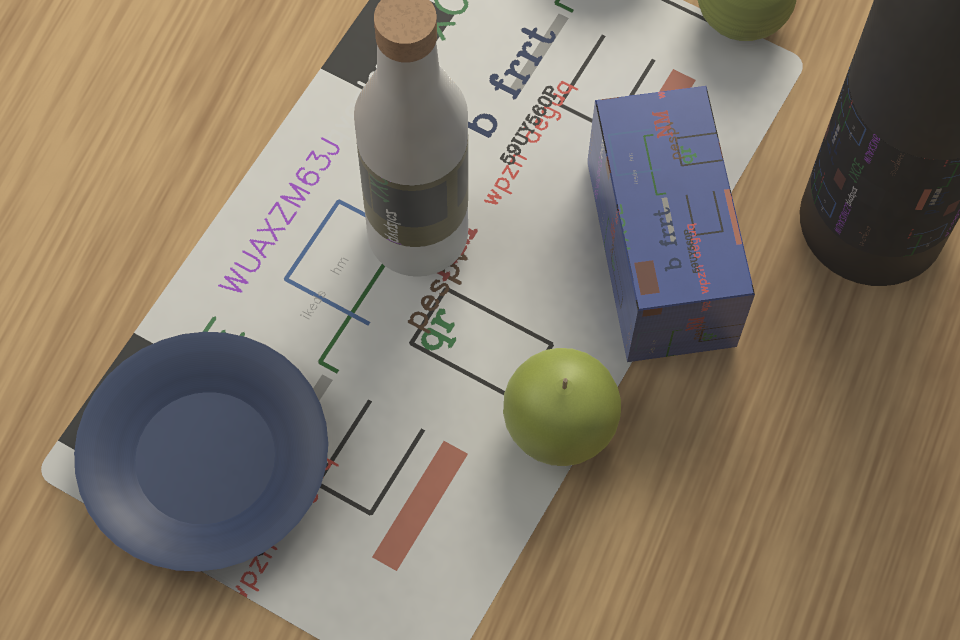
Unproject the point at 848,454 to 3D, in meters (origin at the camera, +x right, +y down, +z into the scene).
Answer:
(0.208, 0.076, 1.034)

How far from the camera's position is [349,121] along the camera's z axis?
1.12m

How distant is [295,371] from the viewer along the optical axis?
103.1 centimetres

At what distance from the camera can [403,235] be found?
1027 millimetres

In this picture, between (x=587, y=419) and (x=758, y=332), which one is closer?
(x=587, y=419)

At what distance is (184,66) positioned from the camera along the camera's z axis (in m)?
1.13

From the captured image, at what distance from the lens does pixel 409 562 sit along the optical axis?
100.7cm

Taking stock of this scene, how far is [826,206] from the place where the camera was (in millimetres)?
1035

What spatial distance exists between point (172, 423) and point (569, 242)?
255mm

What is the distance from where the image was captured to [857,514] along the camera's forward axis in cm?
102.0

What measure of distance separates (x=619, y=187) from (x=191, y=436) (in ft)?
0.91

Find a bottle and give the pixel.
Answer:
[412,146]

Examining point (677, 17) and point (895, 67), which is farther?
point (677, 17)

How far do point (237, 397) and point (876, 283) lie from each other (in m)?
0.38

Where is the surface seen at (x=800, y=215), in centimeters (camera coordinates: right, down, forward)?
(19.1, -6.2, 109.2)

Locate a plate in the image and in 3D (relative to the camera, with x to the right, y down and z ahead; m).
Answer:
(201, 451), at (-0.156, 0.074, 1.028)

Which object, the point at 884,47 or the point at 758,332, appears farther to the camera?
the point at 758,332

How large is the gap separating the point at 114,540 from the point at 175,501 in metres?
0.04

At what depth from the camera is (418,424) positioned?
1039 mm
